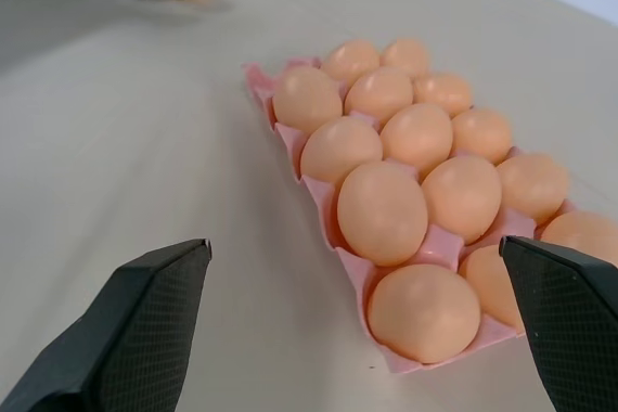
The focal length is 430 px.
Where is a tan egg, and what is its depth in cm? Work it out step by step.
Pixel: (423, 313)
Opposite edges: (372, 295), (478, 330)
Span in the image = √((478 - 372)² + (330 - 295)²) = 112 px
Physical span ≈ 4.3 cm
Depth = focal length · physical span / span in the image = 430 · 4.3 / 112 = 16.5 cm
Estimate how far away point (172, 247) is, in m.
0.091
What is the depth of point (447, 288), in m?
0.167
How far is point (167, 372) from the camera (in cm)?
7.5
